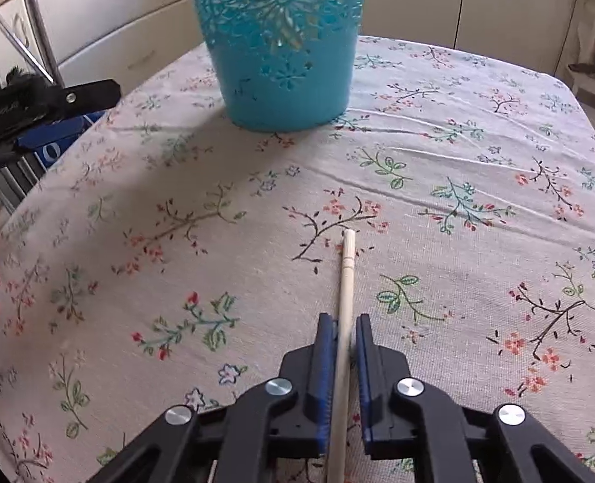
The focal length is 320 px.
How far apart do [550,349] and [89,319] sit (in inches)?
8.99

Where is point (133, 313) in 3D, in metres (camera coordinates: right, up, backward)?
(-0.084, -0.035, -0.145)

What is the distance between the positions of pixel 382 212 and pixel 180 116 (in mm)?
202

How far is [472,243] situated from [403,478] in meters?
0.117

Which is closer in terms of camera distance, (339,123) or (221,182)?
(221,182)

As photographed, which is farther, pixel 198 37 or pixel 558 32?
pixel 198 37

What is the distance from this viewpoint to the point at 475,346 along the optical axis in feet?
0.380

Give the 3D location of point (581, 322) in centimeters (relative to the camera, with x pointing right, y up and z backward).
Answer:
(13.6, -4.0, -10.8)

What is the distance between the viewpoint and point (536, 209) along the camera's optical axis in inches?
6.16

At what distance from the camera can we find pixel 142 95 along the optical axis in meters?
0.306

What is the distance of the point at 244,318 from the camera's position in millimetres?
139

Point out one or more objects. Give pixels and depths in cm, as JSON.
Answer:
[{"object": "chopstick", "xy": [346, 284], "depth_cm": 14.2}, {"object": "tablecloth", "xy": [501, 168], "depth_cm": 18.0}]

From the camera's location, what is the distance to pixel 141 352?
132 mm

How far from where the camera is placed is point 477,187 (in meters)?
0.173

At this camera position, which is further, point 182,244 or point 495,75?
point 495,75

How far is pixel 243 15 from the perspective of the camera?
154mm

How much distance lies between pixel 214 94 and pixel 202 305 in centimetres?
21.8

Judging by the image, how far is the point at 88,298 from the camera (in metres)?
0.153
